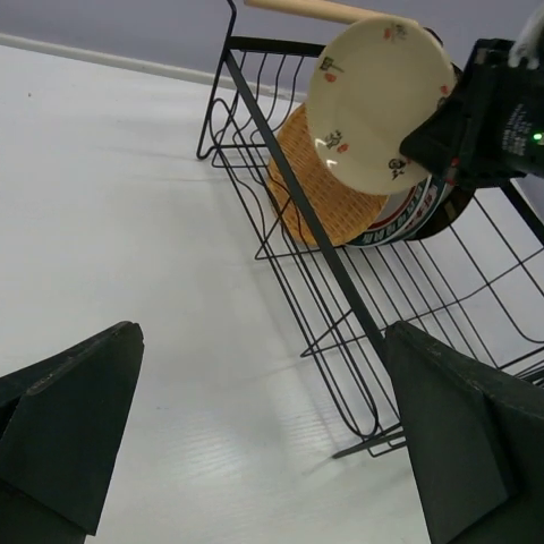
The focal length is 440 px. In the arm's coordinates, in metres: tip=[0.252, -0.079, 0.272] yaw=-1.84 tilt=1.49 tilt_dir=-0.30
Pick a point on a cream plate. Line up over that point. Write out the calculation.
Cream plate: at (382, 78)
Where the gripper would land: (147, 473)
Error right in the picture ≈ 0.119 m
Error up in the picture ≈ 0.284 m
Picture right, in the arm's axes = (cos(yaw), sin(yaw)) = (cos(-1.84), sin(-1.84)) = (-0.266, -0.964)
Picture up, in the arm's axes = (-sin(yaw), cos(yaw)) = (0.964, -0.266)
Move = error right * picture right + error up * picture up = 0.119 * (-0.266, -0.964) + 0.284 * (0.964, -0.266) = (0.242, -0.190) m
Goal = tip + move = (0.252, -0.079) + (0.242, -0.190) = (0.494, -0.269) m
Length of the move = sqrt(0.242^2 + (-0.190)^2) = 0.308 m
Already lined up (within 0.02 m)? 0.308 >= 0.02, so no
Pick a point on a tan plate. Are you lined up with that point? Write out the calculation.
Tan plate: at (347, 212)
Where the gripper would land: (147, 473)
Error right in the picture ≈ 0.161 m
Error up in the picture ≈ 0.264 m
Picture right, in the arm's axes = (cos(yaw), sin(yaw)) = (cos(-1.84), sin(-1.84)) = (-0.266, -0.964)
Picture up, in the arm's axes = (-sin(yaw), cos(yaw)) = (0.964, -0.266)
Move = error right * picture right + error up * picture up = 0.161 * (-0.266, -0.964) + 0.264 * (0.964, -0.266) = (0.212, -0.225) m
Goal = tip + move = (0.252, -0.079) + (0.212, -0.225) = (0.464, -0.304) m
Length of the move = sqrt(0.212^2 + (-0.225)^2) = 0.309 m
Lined up (within 0.02 m)? 0.309 >= 0.02, so no
